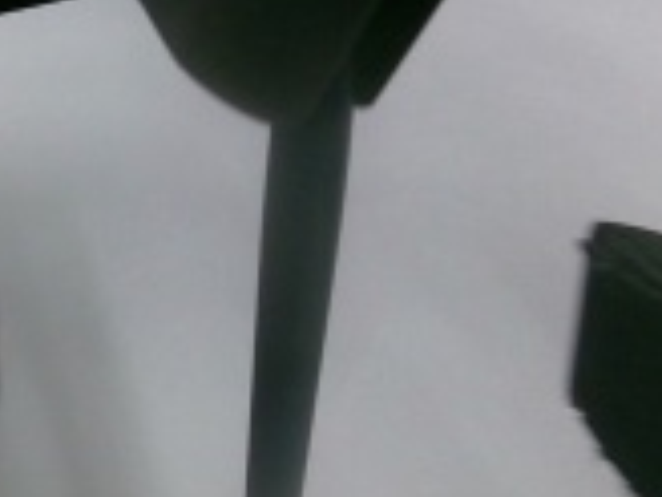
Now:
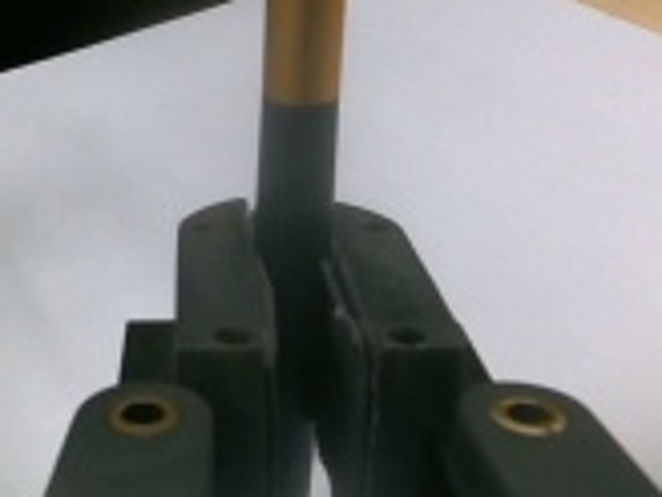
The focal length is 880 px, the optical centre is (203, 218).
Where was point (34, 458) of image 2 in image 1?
hidden
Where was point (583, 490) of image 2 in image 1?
on the gripper
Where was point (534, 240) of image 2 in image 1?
out of view
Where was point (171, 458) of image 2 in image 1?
on the gripper
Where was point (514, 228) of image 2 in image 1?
out of view
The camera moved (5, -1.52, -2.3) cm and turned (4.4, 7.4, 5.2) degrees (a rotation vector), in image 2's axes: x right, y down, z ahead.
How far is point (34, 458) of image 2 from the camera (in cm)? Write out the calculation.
Match in image 1: hidden, so can't triangulate
Estimated depth: about 28.6 cm
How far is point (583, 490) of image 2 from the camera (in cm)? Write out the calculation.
Match in image 1: it moves with the camera, so can't triangulate
Estimated depth: about 5.8 cm
